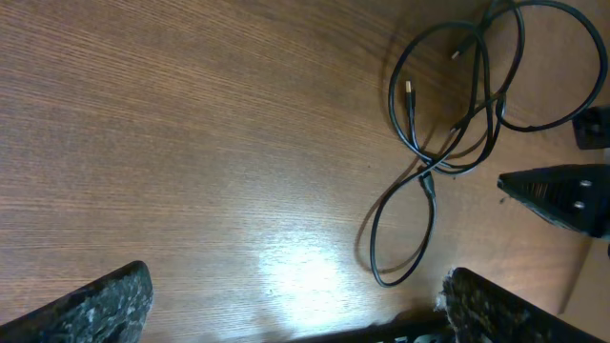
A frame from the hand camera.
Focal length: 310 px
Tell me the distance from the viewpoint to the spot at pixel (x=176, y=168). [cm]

about 24.2 cm

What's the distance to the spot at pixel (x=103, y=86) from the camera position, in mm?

about 206 mm

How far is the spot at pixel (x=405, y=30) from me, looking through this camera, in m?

about 0.319 m

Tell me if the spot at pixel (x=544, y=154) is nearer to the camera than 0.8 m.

yes

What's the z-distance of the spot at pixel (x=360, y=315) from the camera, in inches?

about 15.6 in

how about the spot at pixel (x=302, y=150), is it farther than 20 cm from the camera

yes

